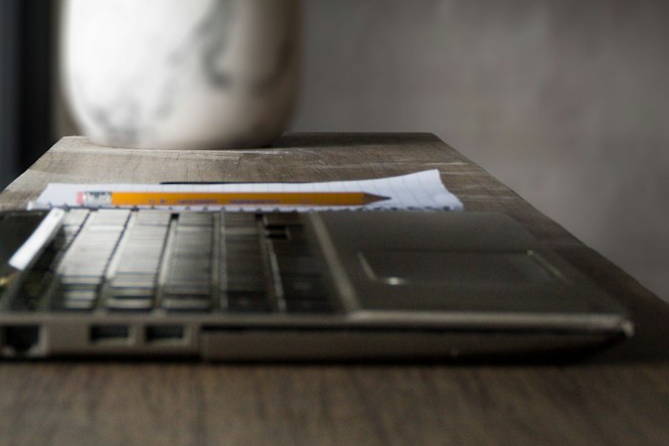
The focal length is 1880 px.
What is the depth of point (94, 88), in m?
1.127
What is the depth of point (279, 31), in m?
1.144
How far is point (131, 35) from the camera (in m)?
1.123
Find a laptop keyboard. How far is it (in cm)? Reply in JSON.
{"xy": [176, 263], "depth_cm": 67.8}
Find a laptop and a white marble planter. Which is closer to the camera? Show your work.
Laptop: pixel (76, 254), depth ≈ 69.4 cm
White marble planter: pixel (180, 46), depth ≈ 111.3 cm
Comparison: 69.4 < 111.3
Answer: laptop
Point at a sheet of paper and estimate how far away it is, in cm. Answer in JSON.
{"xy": [383, 187], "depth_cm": 89.7}
